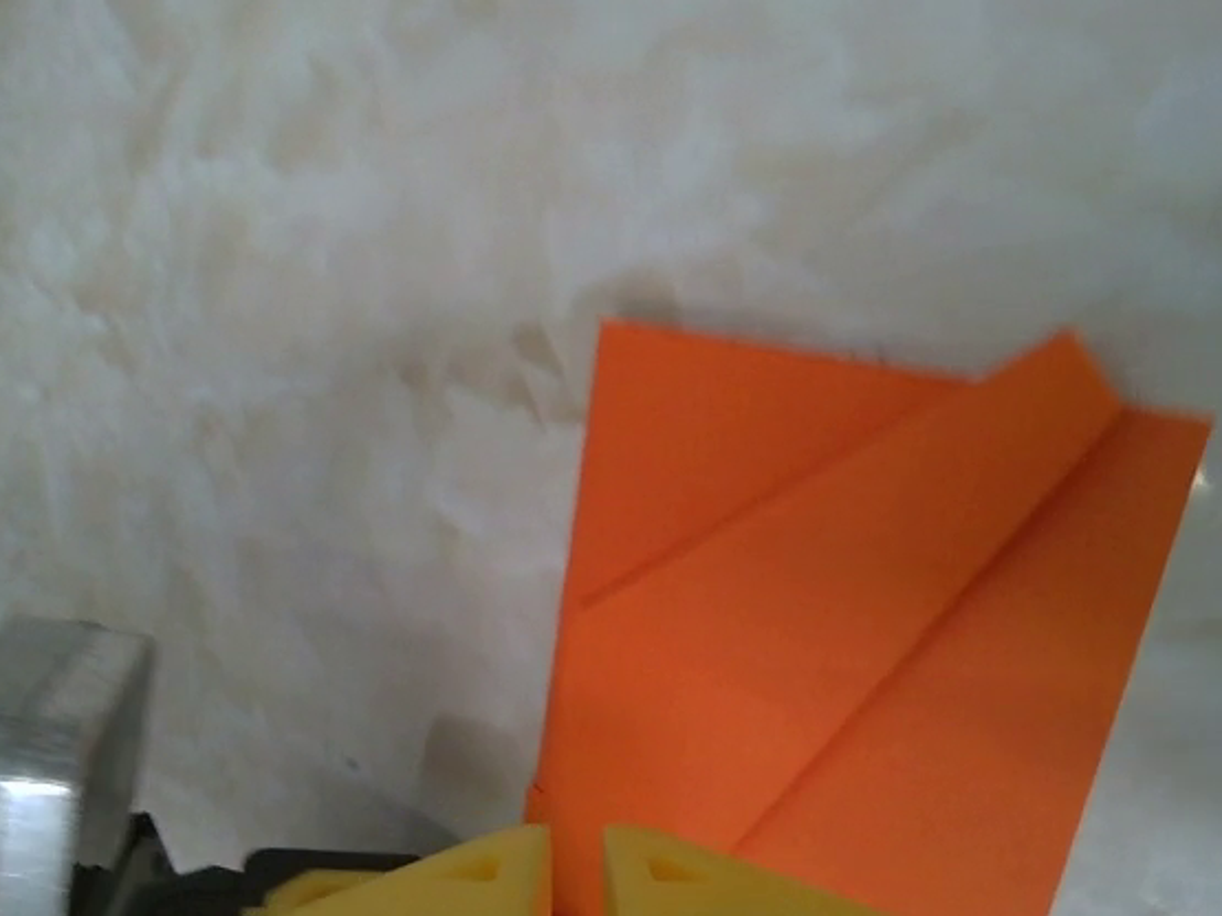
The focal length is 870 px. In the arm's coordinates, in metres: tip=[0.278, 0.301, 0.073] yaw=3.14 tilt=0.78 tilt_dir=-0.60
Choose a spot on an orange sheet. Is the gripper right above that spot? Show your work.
Orange sheet: pixel (859, 593)
Spot straight below the gripper: (810, 745)
Gap right in the image ≈ 0.008 m
Gap up in the image ≈ 0.025 m
Image right, in the arm's axes = (cos(yaw), sin(yaw)) = (cos(3.14), sin(3.14)) = (-1.000, 0.002)
Image up, in the arm's axes = (-sin(yaw), cos(yaw)) = (-0.002, -1.000)
Move = gap right * image right + gap up * image up = 0.008 * (-1.000, 0.002) + 0.025 * (-0.002, -1.000) = (-0.008, -0.025) m
Target = tip + move = (0.278, 0.301) + (-0.008, -0.025) = (0.270, 0.276) m
Length of the move = sqrt((-0.008)^2 + (-0.025)^2) = 0.026 m
Lined up (within 0.02 m)? 0.026 >= 0.02, so no
